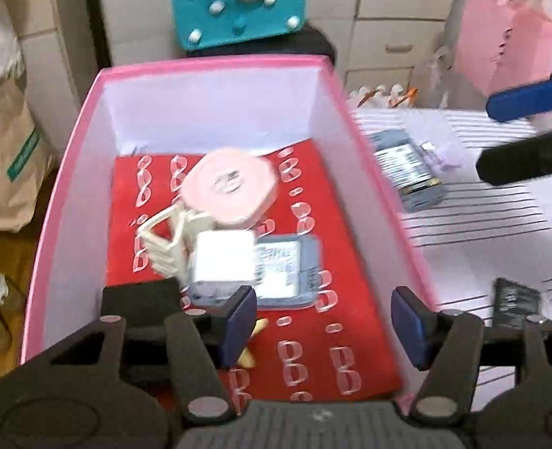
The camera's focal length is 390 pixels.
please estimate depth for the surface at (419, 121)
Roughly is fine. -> In camera coordinates, the surface at (419, 121) has a depth of 46 cm.
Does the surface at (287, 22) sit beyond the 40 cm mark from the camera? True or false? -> True.
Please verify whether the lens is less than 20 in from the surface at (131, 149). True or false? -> True.
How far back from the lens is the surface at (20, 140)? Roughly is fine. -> From where the picture was taken, the surface at (20, 140) is about 89 cm away.
